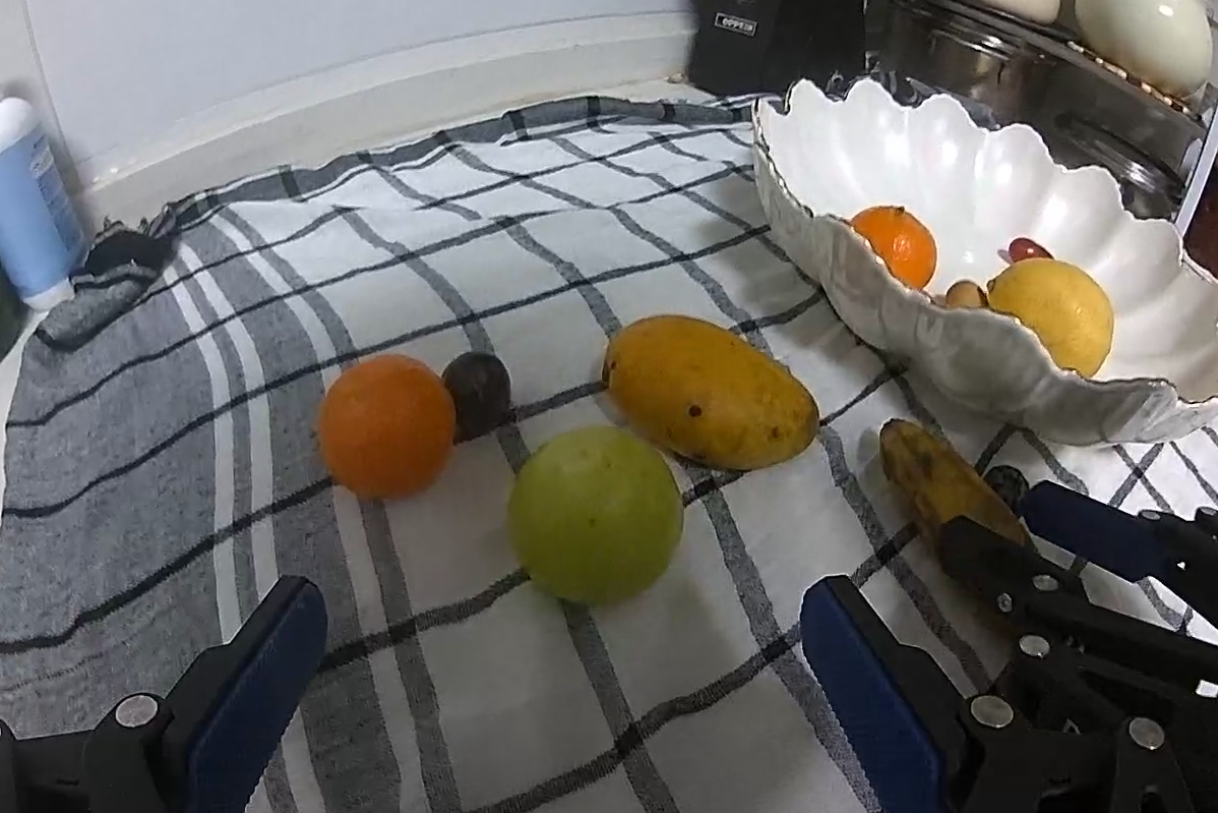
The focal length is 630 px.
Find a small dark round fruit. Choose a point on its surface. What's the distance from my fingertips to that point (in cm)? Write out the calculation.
Where the fingertips would meet: at (562, 571), depth ~ 13.1 cm
Small dark round fruit: at (477, 381), depth ~ 21.1 cm
Forward = object depth - fingertip depth = 21.1 - 13.1 = 8.0 cm
Right of the fingertips ~ -2.9 cm
Down from the fingertips ~ -4.4 cm
Straight-line distance = sqrt(forward**2 + right**2 + down**2) = sqrt(8.0**2 + (-2.9)**2 + (-4.4)**2) = 9.6 cm
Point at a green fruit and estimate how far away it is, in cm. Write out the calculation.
Location: (596, 509)
Edge pixels: (560, 434), (628, 597)
Span in pixels = sqrt((628 - 560)**2 + (597 - 434)**2) = 177 px
Physical span ~ 4.7 cm
Depth = focal length * physical span / span in pixels = 630 * 4.7 / 177 = 16.7 cm
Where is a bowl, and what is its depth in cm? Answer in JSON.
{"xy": [979, 187], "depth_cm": 32.5}
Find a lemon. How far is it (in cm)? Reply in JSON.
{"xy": [1053, 298], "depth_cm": 19.7}
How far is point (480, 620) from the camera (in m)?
0.173
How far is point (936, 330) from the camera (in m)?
0.181
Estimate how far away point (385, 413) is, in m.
0.183
